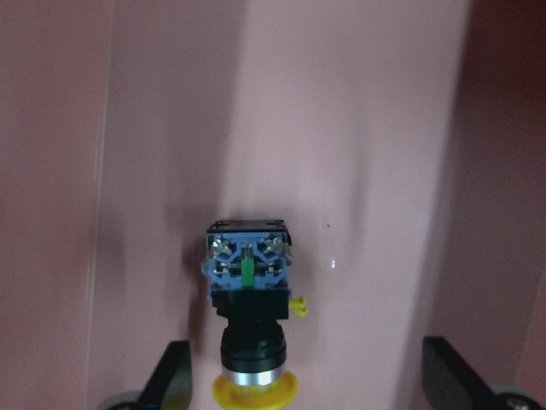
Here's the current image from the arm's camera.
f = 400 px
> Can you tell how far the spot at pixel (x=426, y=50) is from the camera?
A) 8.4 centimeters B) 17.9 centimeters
B
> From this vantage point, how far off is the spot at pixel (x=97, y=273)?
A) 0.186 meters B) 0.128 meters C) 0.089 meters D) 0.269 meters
A
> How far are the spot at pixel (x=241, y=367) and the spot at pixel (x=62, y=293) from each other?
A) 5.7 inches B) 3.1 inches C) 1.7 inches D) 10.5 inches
B
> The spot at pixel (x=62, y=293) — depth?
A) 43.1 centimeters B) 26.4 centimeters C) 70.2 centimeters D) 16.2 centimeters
D
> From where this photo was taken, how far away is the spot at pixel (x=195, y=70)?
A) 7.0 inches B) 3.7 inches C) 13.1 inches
A
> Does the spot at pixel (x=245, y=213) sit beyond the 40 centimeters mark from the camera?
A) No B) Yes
A
